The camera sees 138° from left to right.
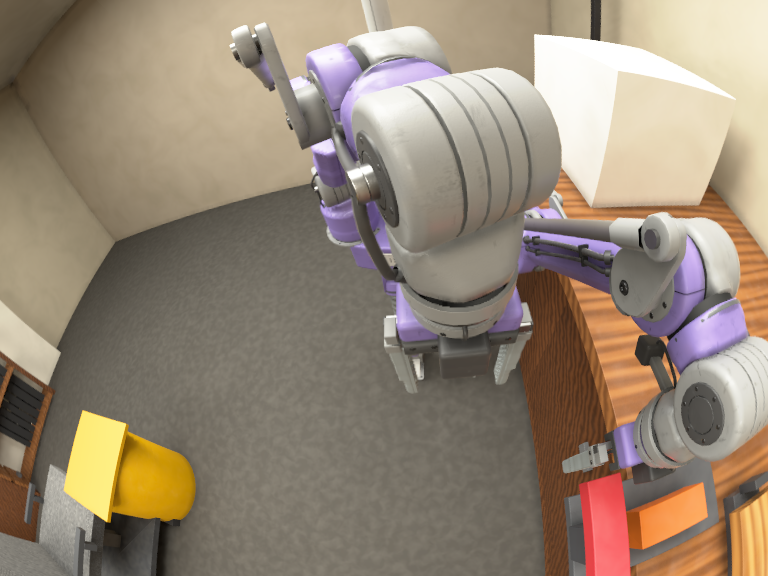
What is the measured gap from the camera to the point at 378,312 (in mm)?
1797

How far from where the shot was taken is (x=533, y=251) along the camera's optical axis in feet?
1.28

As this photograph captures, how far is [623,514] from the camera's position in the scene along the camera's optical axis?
0.22 metres

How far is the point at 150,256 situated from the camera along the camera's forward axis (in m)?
2.80

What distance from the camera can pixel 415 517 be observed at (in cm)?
109.0

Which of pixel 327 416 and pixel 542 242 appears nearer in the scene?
pixel 542 242

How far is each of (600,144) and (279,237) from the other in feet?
7.45

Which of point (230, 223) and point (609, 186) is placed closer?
point (609, 186)

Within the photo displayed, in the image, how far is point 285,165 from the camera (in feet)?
8.93

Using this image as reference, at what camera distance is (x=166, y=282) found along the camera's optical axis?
2428 mm

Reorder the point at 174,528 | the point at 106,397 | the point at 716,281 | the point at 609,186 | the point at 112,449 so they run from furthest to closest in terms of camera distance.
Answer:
the point at 106,397, the point at 174,528, the point at 112,449, the point at 609,186, the point at 716,281

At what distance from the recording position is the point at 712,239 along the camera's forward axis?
5.20 inches

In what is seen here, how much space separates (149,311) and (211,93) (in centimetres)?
194.3

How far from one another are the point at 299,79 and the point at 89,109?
11.834 feet

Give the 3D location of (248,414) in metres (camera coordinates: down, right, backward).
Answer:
(0.682, -0.731, -1.527)

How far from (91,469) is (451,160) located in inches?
68.58

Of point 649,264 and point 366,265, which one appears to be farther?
point 366,265

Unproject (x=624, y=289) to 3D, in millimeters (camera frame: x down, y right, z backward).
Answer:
(1, 161, -172)

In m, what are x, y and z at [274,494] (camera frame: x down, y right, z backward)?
(0.978, -0.518, -1.234)

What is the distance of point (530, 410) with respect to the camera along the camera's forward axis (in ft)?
4.05

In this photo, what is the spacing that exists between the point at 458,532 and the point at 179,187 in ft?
12.18

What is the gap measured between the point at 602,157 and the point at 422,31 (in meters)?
0.78

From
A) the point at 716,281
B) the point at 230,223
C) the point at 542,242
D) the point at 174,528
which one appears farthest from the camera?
the point at 230,223
